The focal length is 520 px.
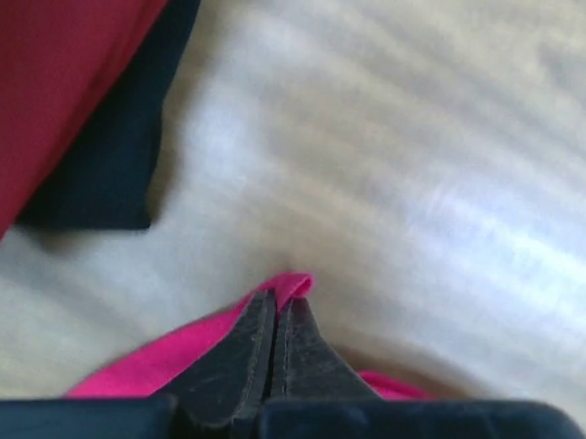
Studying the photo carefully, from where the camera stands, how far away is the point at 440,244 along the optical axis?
145 mm

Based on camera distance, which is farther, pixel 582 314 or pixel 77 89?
pixel 582 314

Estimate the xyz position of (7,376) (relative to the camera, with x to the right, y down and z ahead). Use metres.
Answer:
(-0.087, 0.048, 0.156)

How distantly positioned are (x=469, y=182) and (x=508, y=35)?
3.9 cm

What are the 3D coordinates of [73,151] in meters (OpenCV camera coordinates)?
(-0.054, -0.017, 0.130)

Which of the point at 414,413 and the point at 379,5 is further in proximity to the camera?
the point at 379,5

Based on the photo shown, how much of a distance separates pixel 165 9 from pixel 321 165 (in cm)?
5.4

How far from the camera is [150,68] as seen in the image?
0.426 ft

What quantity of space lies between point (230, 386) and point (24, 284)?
0.322 feet

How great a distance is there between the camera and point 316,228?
145mm

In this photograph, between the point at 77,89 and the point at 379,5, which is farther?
the point at 379,5

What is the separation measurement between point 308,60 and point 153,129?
44 mm

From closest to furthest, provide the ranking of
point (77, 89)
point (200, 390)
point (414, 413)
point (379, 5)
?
point (414, 413), point (200, 390), point (77, 89), point (379, 5)

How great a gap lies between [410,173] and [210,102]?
5.7cm

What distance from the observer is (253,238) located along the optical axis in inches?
5.76

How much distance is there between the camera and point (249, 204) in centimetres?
14.5

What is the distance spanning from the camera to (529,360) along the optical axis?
150 millimetres

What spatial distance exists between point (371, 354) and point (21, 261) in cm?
10.5

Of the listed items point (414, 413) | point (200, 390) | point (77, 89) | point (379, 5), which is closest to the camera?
point (414, 413)

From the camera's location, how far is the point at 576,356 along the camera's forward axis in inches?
5.88

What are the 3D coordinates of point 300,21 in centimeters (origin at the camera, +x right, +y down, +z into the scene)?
(0.2, -5.1, 13.6)

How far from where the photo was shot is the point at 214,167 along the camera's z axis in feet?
0.47

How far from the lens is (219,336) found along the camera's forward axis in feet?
0.49
